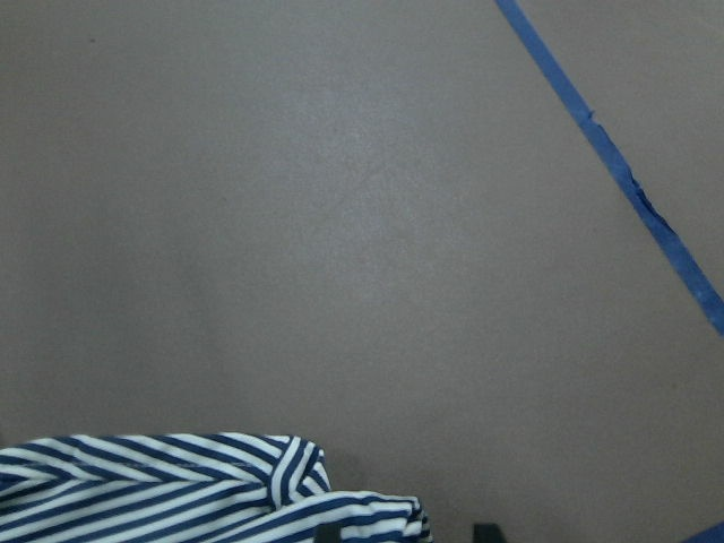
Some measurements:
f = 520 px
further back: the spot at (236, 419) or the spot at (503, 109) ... The spot at (503, 109).
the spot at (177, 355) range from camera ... 21.8 centimeters.
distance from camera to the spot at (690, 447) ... 19.9 centimeters.
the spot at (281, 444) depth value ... 19.9 centimeters.
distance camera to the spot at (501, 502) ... 19.4 centimeters.
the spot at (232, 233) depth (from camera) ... 23.8 centimeters.
